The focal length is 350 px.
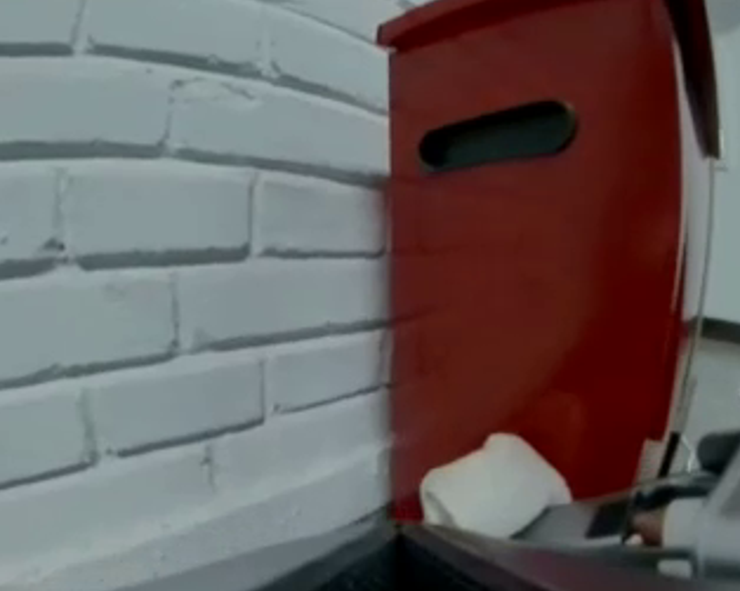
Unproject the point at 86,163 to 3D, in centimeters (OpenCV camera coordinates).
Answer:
(-16.3, -8.2, 17.4)

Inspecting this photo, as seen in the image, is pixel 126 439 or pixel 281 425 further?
pixel 281 425

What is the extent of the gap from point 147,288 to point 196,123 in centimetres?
11.1

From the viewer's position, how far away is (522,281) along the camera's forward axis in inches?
7.79

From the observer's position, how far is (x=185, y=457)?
0.735ft

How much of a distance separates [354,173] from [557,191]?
0.560 feet

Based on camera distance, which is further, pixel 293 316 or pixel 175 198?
pixel 293 316

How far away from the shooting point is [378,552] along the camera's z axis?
84mm

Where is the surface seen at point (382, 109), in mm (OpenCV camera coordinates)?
(11, -168, 309)

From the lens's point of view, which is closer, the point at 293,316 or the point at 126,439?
the point at 126,439

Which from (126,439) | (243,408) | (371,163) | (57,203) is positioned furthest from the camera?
(371,163)

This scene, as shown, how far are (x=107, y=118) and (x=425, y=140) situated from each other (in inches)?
7.76

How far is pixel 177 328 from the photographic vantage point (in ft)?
0.717

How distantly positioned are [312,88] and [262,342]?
0.657ft

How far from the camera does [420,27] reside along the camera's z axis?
0.206m

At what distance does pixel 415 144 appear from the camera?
23.8 cm

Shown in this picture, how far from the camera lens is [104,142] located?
0.179 m

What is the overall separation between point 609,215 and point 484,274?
8.0 centimetres

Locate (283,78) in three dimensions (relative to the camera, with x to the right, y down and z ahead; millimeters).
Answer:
(-63, -162, 247)

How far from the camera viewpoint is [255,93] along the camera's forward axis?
0.236 metres

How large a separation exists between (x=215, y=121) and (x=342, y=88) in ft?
0.370

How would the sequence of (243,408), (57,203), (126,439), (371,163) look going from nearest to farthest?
(57,203) → (126,439) → (243,408) → (371,163)

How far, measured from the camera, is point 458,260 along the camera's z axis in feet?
0.748
